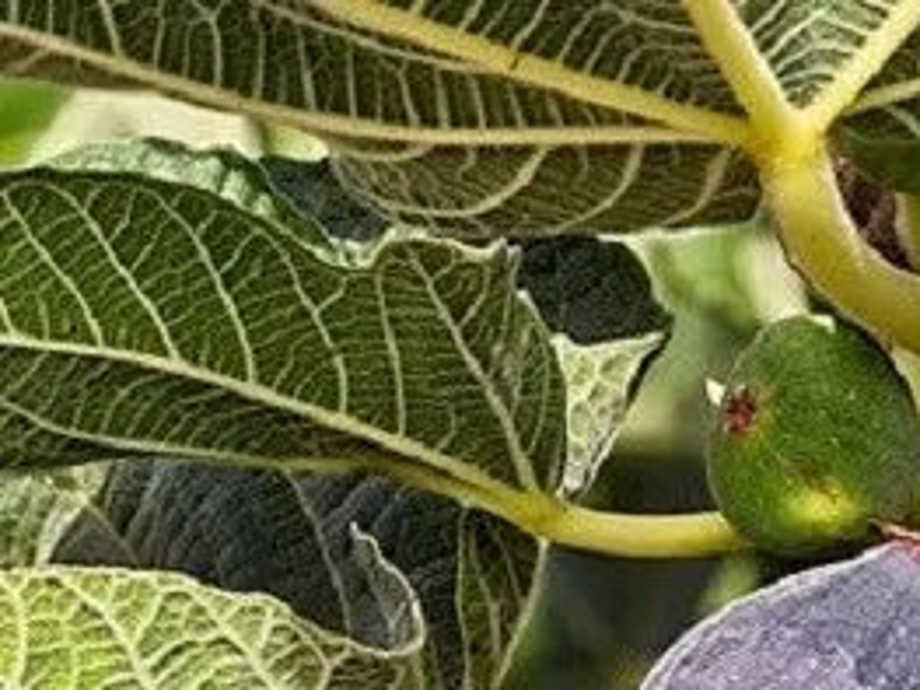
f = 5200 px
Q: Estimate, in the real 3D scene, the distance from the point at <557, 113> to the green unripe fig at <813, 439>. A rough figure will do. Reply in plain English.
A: The estimated distance from the green unripe fig at <813, 439> to the point at <557, 113> is 2 inches.
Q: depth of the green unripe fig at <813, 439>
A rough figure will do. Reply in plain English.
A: The picture puts the green unripe fig at <813, 439> at a depth of 25 inches.
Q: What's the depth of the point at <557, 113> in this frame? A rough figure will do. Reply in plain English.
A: In this image, the depth of the point at <557, 113> is roughly 25 inches.
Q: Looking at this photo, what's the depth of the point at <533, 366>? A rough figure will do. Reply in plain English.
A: By my estimate, the point at <533, 366> is 26 inches from the camera.
